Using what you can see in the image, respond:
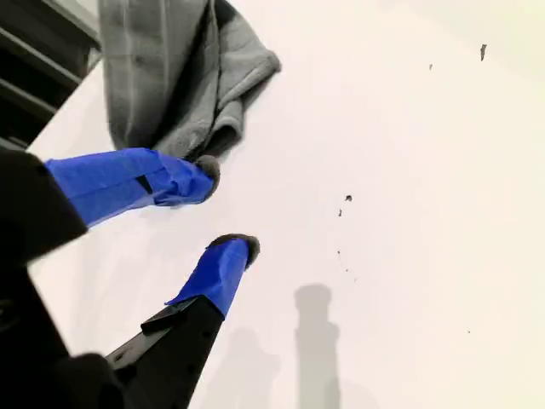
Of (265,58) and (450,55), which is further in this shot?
(265,58)

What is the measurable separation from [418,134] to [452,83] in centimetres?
2.8

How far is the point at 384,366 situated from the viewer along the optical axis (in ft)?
0.510

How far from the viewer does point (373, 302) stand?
0.168 meters

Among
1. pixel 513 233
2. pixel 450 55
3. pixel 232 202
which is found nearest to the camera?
pixel 513 233

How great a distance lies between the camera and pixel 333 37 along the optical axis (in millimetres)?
252

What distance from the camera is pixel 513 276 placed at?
0.141 m

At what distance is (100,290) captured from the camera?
0.316 metres

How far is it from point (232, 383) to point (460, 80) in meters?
0.186

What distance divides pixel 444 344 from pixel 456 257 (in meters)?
0.034

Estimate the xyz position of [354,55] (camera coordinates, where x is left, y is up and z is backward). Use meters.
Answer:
(-0.048, 0.090, -0.234)

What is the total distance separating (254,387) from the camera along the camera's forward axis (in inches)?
7.43

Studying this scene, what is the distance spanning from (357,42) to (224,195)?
0.128 m

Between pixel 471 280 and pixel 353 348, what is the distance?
0.055m

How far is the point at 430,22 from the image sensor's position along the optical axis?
0.672 ft

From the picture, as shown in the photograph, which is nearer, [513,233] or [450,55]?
[513,233]

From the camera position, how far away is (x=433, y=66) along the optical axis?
0.195 meters

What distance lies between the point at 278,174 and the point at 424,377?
0.135 metres

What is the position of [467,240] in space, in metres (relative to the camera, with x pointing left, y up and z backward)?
(-0.077, -0.015, -0.155)

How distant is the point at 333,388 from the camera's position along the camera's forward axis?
0.164m

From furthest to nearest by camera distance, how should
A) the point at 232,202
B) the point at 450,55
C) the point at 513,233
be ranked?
the point at 232,202, the point at 450,55, the point at 513,233

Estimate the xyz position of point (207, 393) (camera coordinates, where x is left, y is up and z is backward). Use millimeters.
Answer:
(36, -100, -205)

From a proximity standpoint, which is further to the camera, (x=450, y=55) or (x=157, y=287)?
(x=157, y=287)
